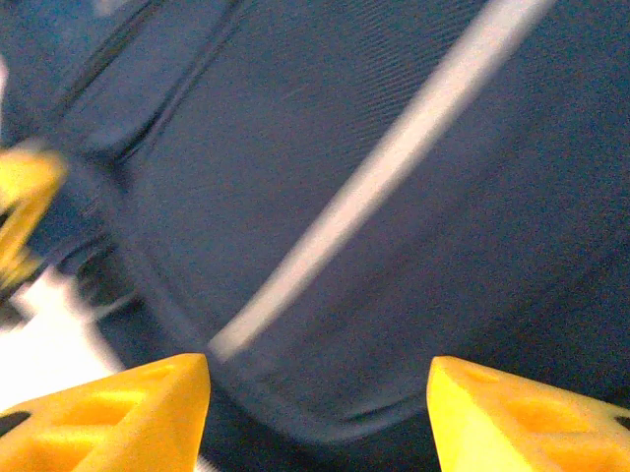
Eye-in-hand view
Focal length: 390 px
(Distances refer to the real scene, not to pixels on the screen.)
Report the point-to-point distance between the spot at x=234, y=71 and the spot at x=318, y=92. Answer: around 1.7 in
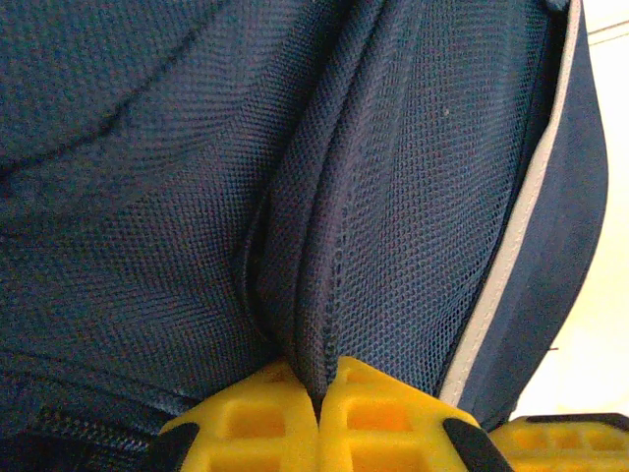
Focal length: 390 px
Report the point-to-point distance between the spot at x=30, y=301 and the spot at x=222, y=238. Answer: around 1.3 in
